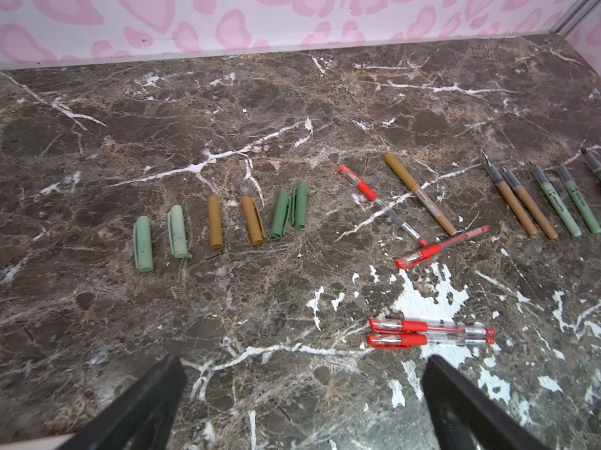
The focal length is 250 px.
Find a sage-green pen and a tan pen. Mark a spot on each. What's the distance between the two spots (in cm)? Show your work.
Sage-green pen: at (544, 182), depth ~ 39.3 cm
Tan pen: at (393, 163), depth ~ 36.3 cm
Offset across the image ~ 24.6 cm
Depth offset = 39.3 - 36.3 = 3.0 cm
Straight-line distance = sqrt(offset across the image**2 + depth offset**2) = sqrt(24.6**2 + 3.0**2) = 24.8 cm
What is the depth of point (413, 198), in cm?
35.7
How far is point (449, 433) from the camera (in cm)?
8.2
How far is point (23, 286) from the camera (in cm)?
25.0
